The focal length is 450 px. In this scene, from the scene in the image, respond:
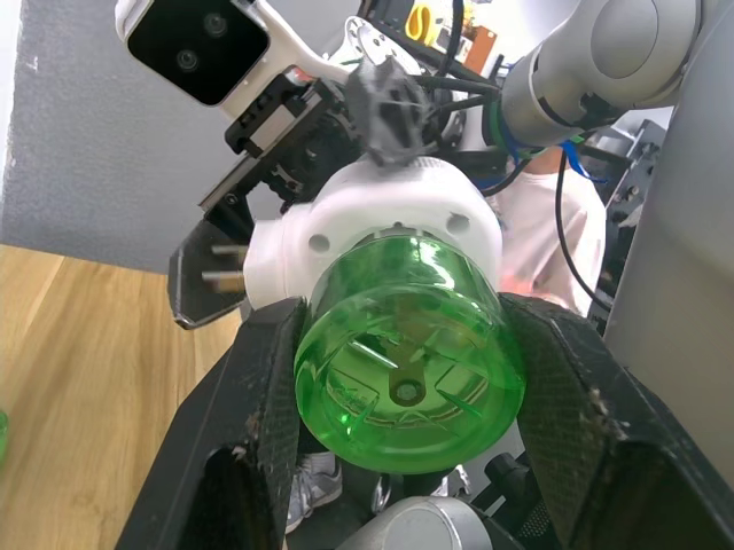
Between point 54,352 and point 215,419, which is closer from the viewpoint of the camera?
point 215,419

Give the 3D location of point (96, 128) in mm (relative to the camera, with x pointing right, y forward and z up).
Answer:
(-348, 576, 188)

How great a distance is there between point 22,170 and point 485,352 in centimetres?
68.2

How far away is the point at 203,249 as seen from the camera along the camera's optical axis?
0.171m

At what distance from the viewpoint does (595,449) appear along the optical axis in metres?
0.061

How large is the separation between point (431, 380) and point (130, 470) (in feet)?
0.952

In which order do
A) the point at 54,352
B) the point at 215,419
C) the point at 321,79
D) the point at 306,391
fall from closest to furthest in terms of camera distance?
the point at 215,419 → the point at 306,391 → the point at 321,79 → the point at 54,352

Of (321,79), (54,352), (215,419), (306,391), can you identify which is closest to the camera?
(215,419)

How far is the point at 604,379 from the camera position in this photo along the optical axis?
0.211 feet

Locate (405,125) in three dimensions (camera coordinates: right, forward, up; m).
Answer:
(0.009, 0.112, 0.037)

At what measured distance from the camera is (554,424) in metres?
0.071

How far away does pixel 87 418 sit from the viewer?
318mm

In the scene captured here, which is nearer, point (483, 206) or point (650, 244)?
point (483, 206)

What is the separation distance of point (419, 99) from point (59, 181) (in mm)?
630

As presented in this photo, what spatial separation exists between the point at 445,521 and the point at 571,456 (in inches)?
12.23

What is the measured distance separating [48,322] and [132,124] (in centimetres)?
31.3

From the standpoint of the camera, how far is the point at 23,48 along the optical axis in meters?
0.517

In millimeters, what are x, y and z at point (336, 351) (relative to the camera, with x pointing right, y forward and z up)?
(-6, 82, -14)

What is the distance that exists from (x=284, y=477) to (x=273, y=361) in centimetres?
1.8

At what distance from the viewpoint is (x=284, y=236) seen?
129 mm

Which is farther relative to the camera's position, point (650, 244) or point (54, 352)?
point (54, 352)

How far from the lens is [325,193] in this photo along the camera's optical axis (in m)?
0.119

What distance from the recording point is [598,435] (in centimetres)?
6.0
